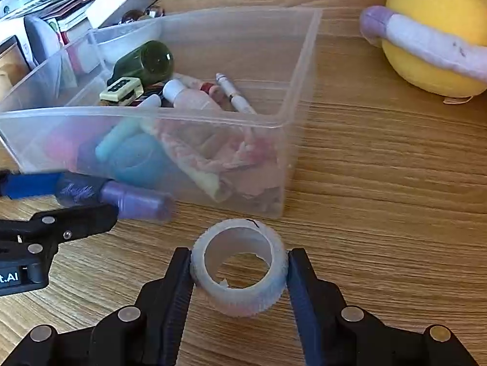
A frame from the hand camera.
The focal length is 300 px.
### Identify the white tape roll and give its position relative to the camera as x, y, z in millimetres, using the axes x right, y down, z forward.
(-3, 22, 124)

